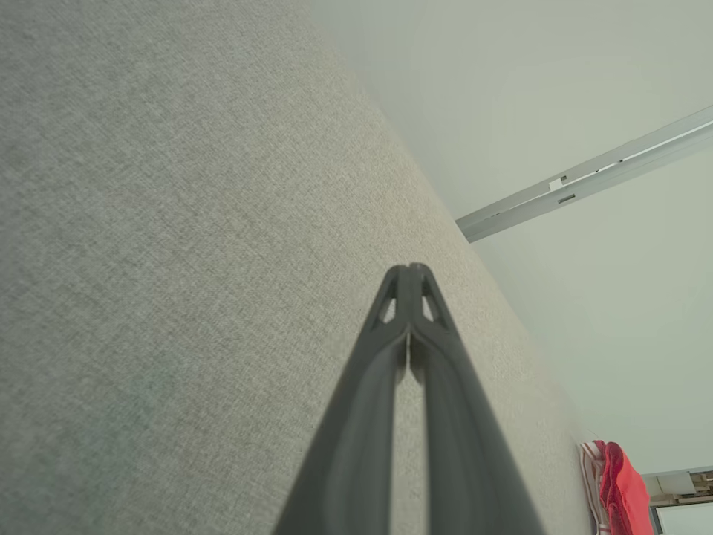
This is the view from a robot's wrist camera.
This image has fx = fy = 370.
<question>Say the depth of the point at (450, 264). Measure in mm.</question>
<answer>Roughly 372 millimeters</answer>
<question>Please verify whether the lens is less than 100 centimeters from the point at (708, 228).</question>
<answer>Yes</answer>
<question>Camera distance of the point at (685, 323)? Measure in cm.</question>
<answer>Roughly 79.3 centimeters</answer>
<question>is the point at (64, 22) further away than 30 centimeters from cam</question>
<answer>No</answer>
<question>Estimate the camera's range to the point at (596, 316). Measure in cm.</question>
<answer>Roughly 86.1 centimeters</answer>
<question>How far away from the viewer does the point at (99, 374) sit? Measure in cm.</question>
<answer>Roughly 13.0 centimeters</answer>
